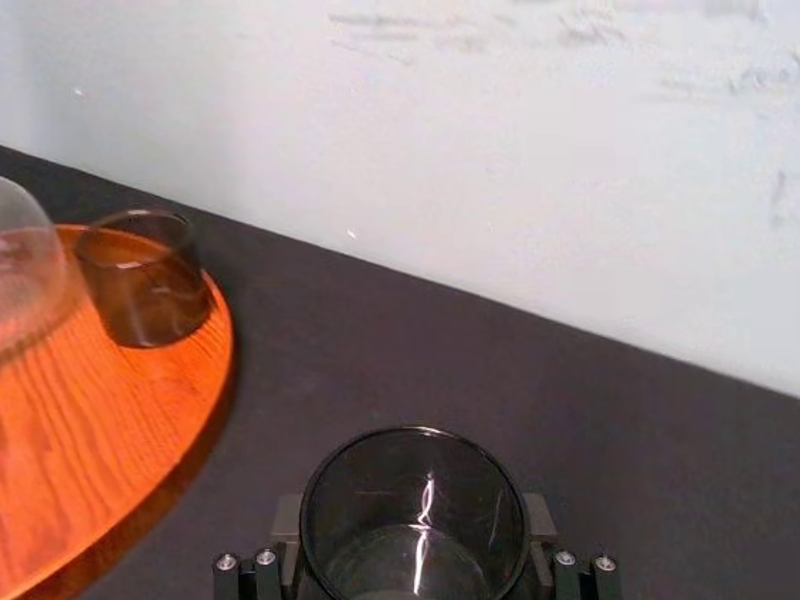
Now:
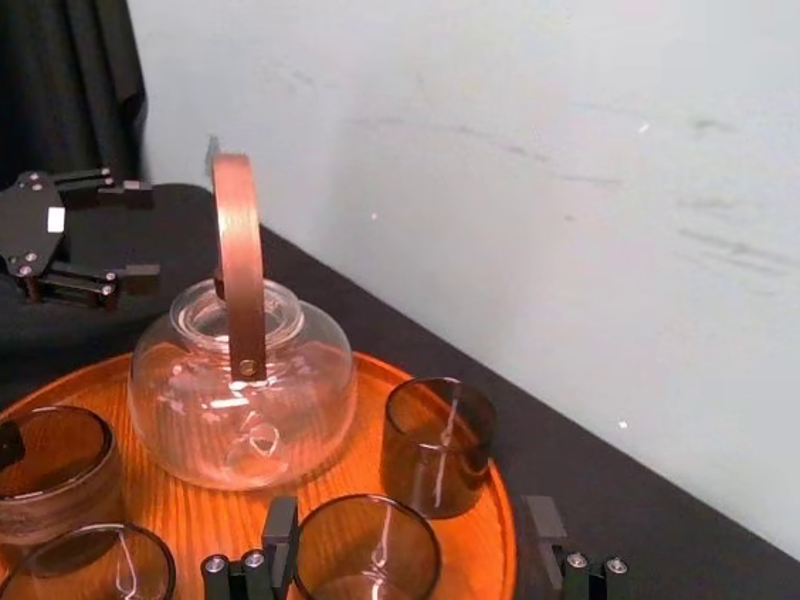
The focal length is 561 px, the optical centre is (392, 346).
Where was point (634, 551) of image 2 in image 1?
[357, 328]
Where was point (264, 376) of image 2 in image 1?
out of view
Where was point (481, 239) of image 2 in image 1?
[179, 82]
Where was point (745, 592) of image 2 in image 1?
[450, 334]
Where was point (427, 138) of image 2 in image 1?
out of view
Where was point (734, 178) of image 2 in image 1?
out of view
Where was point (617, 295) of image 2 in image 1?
[306, 103]
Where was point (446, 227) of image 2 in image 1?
[146, 81]
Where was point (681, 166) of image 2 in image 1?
out of view
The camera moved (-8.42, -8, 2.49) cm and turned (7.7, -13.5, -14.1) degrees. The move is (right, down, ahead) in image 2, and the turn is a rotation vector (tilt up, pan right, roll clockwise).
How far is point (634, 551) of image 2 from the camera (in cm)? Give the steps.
Same point in image 1: (357, 328)
Lens distortion: small
With the camera's turn undone = (357, 328) rotated by (-7.7, 13.5, 14.1) degrees = (485, 412)
Shift in x = 485 - 634 = -149 px
Pixels from centre = 485 - 392 = 93 px
Depth = (focal length · move right - pixels from centre · move ahead) / shift = (561 · (-8.42) - 93 · 2.49) / (-149) = (-4723.62 - 231.57) / (-149) = -4955.19 / (-149) = 33.3 cm
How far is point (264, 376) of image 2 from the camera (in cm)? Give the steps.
Same point in image 1: out of view, so can't triangulate
Depth ≈ 29.7 cm
